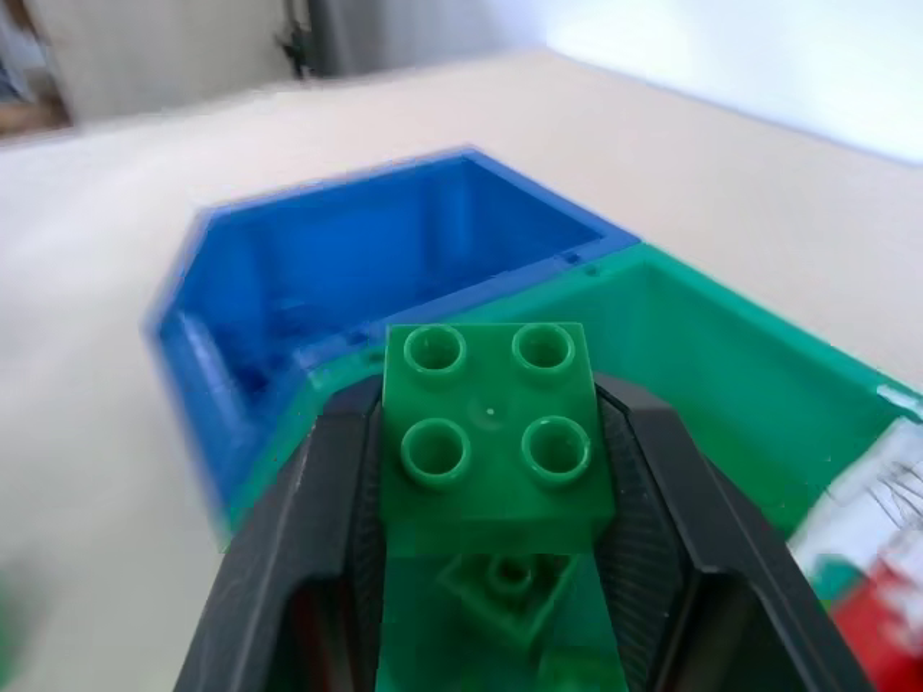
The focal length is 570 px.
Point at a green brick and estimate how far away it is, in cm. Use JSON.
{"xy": [495, 467], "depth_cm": 7.7}
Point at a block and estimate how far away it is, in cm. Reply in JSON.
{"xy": [508, 594], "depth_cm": 16.3}
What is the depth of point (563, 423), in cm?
7.7
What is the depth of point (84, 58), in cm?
82.8
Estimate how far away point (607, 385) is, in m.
0.085
